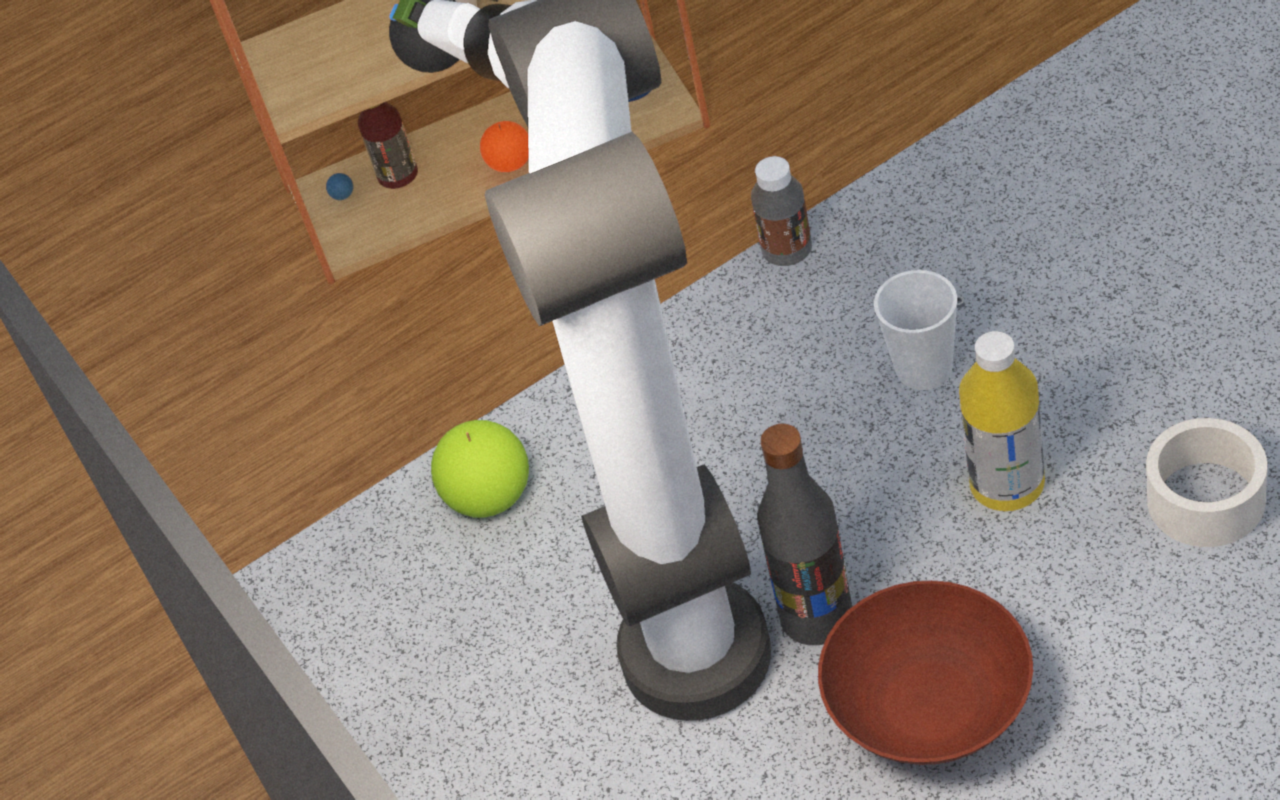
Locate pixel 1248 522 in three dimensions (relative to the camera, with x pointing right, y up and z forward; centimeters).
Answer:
(48.5, -9.8, 196.6)

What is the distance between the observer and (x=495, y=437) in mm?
2081

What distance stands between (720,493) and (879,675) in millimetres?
224

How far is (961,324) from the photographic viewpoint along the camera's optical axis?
85.33 inches

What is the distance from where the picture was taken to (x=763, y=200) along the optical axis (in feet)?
7.192

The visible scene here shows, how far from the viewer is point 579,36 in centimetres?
176.5

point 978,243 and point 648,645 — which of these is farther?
point 978,243

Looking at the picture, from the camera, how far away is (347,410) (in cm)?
335.9

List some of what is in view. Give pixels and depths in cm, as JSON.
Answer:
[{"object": "bottle", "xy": [800, 542], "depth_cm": 187.5}, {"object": "bowl", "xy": [925, 672], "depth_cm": 194.3}]

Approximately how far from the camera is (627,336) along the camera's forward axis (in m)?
1.606

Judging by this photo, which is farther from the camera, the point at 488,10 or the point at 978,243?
the point at 978,243

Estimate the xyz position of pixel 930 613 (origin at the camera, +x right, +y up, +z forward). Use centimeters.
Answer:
(23.0, -16.9, 195.1)

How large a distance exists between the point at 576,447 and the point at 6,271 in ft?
1.849

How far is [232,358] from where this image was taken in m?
3.458

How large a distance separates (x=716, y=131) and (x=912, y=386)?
4.936 ft

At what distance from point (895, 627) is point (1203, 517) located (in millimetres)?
258

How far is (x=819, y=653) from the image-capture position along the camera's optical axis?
1976 mm

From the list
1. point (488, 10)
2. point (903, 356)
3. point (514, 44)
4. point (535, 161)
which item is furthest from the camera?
point (903, 356)
